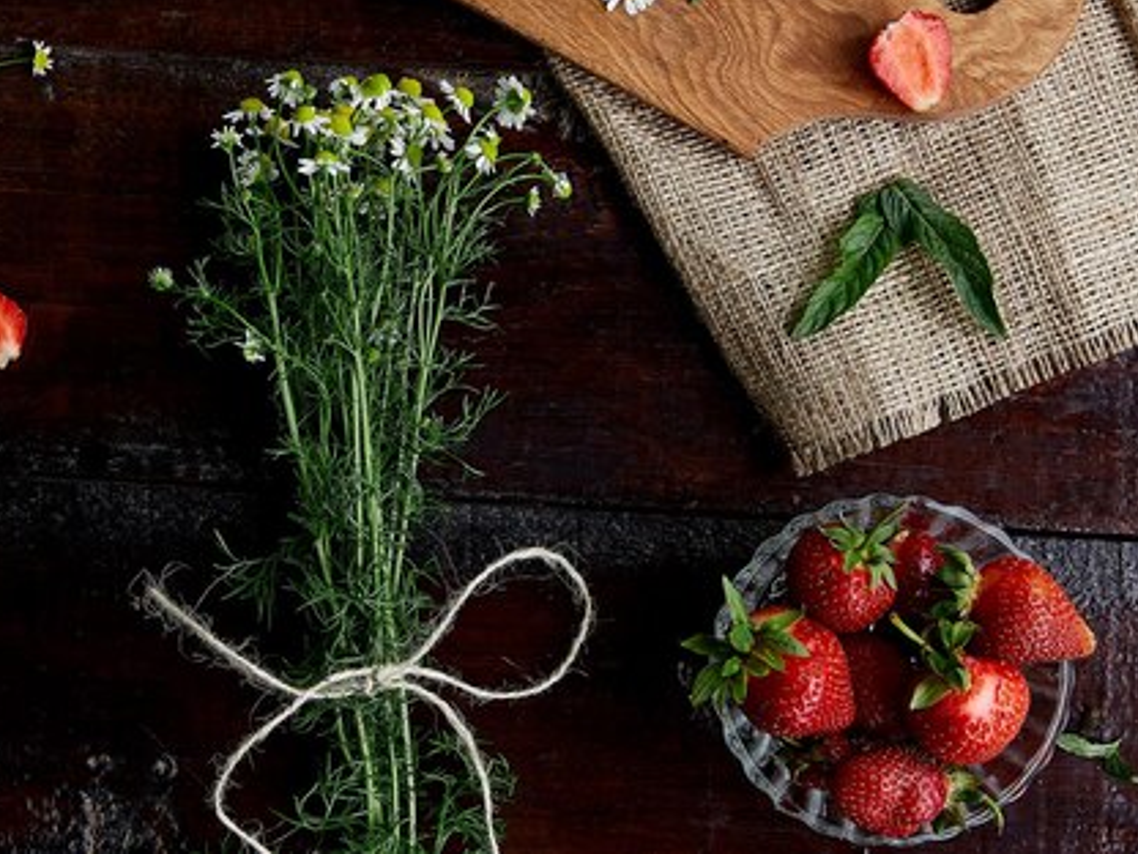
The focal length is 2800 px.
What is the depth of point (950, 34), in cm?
83.8
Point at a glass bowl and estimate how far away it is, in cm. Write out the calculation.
Position in the image: (991, 773)
Opposite edges: (811, 513), (969, 827)
Size in pixels = √((969 - 811)² + (827 - 513)²) = 352 px
Actual size ≈ 10.6 cm
Distance from the camera = focal length × actual size / size in pixels = 2800 × 10.6 / 352 = 84.3 cm
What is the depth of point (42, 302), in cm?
86.7
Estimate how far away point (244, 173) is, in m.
0.84
